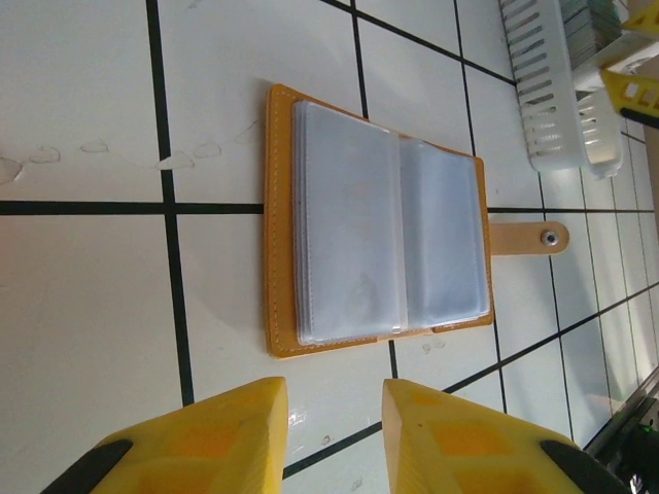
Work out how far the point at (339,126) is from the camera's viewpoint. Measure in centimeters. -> 17
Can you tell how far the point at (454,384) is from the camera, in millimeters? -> 227
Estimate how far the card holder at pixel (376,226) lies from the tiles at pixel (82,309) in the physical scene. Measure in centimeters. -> 12
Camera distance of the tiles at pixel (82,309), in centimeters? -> 12
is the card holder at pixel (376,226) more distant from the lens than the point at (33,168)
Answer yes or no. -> yes
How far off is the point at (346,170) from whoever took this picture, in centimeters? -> 18
